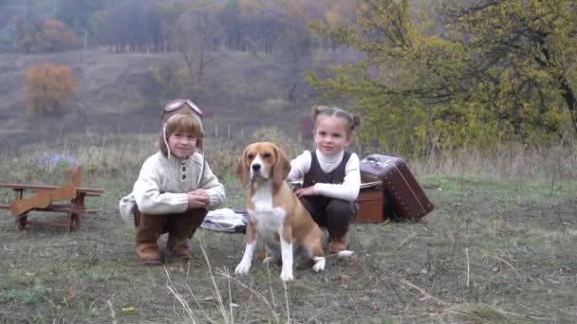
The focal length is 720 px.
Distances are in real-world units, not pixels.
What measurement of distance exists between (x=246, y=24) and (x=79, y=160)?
2142cm

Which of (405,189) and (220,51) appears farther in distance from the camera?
(220,51)

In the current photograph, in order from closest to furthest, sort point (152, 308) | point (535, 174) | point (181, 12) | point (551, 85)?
point (152, 308)
point (535, 174)
point (551, 85)
point (181, 12)

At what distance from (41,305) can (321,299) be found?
145 cm

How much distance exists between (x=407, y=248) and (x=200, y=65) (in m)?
28.1

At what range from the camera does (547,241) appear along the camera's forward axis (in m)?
5.50

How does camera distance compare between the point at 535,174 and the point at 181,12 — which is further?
the point at 181,12

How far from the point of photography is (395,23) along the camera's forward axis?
19938mm

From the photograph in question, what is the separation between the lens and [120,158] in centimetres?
1120

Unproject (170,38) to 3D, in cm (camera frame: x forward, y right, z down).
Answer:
(3266, -535, -561)

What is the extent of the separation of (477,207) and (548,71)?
11.4 metres

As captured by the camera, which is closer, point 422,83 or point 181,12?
point 422,83

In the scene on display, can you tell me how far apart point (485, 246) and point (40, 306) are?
3198mm

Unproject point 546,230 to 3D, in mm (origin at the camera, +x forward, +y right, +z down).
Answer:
(6082, 2174, 580)

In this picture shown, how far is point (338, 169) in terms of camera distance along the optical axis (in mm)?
5184

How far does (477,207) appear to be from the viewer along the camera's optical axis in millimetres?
7602

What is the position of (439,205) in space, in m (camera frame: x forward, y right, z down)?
(7.79, 1.64, 0.47)

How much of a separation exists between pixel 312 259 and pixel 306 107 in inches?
908

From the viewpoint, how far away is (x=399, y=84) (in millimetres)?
20266

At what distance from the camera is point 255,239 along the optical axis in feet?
15.1

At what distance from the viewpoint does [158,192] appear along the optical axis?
4.71 m

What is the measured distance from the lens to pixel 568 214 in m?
7.05

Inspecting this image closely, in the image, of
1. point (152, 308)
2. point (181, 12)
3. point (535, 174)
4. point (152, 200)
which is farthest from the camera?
point (181, 12)
